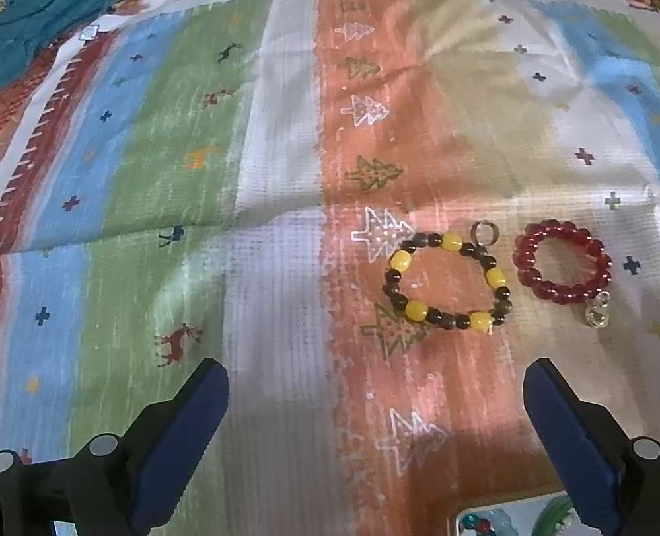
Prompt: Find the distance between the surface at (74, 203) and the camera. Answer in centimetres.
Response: 31.2 cm

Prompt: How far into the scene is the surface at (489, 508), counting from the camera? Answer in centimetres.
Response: 13.8 cm

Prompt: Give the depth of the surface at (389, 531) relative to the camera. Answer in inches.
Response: 7.2 in

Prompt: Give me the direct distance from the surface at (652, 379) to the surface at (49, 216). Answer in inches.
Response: 19.9 in

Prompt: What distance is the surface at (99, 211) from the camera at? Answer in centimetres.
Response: 30.3 cm

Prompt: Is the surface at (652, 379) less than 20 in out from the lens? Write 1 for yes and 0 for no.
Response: 1

